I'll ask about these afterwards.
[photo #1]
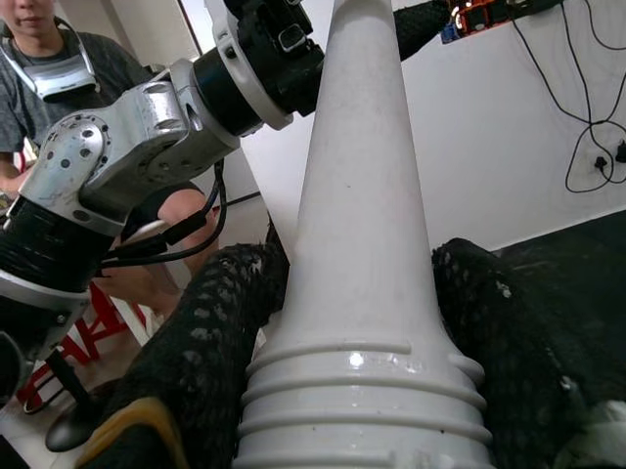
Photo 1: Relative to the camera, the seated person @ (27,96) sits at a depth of one thousand forty-nine millimetres.
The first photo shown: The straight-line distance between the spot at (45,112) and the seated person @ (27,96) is fifty-seven millimetres.
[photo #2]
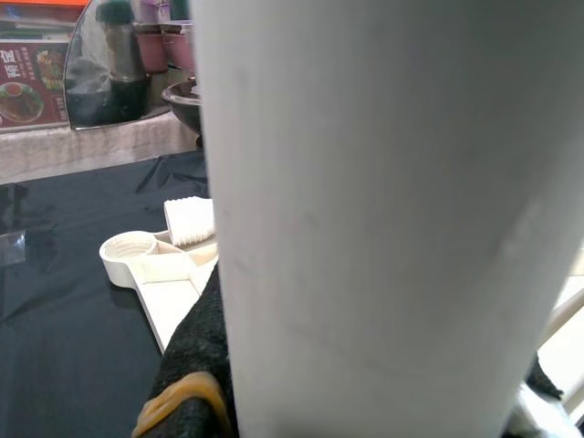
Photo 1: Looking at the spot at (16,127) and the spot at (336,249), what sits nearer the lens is the spot at (336,249).
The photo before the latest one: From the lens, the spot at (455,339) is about seventy-nine millimetres away.
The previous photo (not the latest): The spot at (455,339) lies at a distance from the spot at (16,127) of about one thousand three hundred six millimetres.
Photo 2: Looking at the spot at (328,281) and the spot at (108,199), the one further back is the spot at (108,199).
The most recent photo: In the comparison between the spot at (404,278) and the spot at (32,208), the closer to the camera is the spot at (404,278).
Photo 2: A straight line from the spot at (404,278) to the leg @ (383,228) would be eight millimetres long.
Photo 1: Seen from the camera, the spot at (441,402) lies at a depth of sixty-two millimetres.
